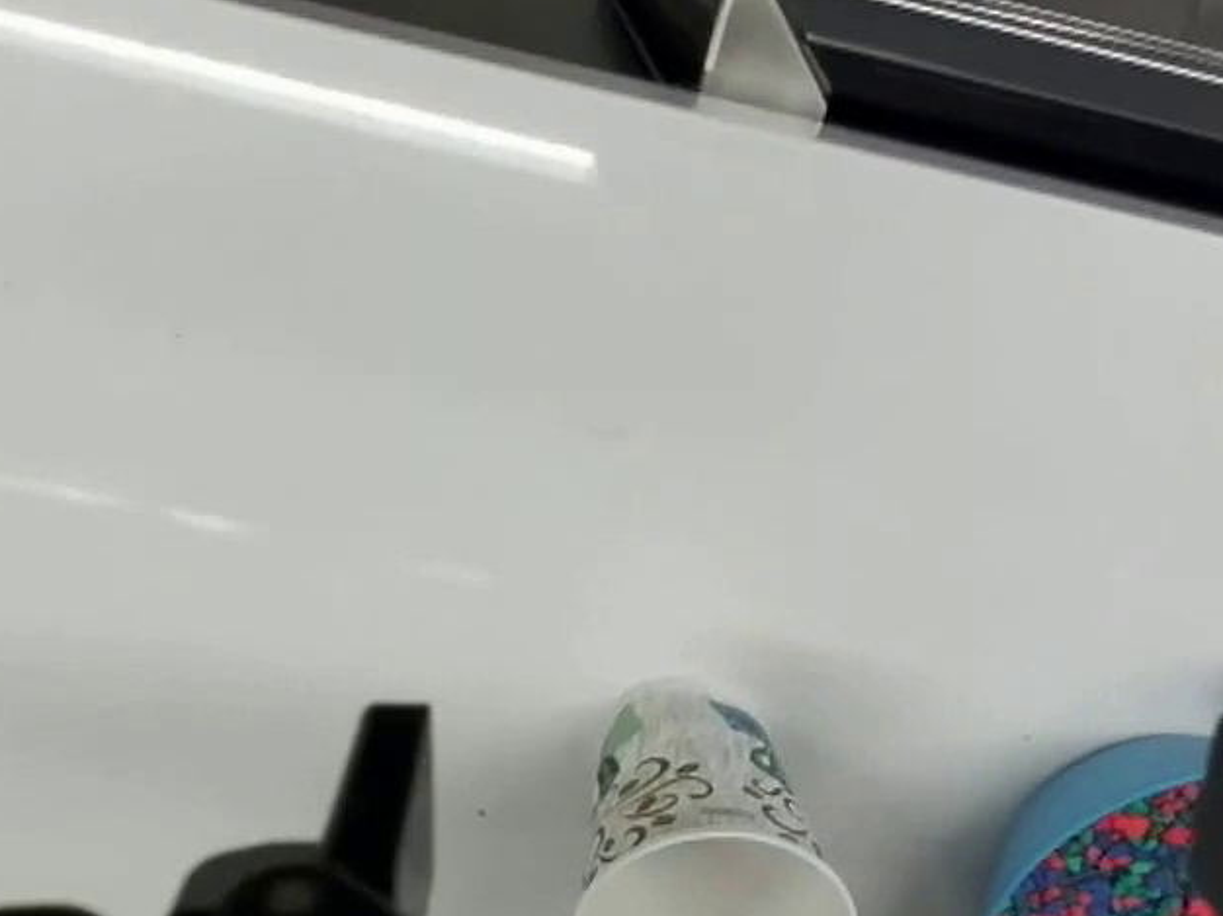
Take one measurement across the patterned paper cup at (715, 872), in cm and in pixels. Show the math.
True size ≈ 7.8 cm
Edge pixels: (591, 851), (851, 895)
Apparent size = sqrt((851 - 591)^2 + (895 - 851)^2) = 264 px
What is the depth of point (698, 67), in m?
0.47
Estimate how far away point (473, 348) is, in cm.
46.2
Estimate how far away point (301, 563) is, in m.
0.50
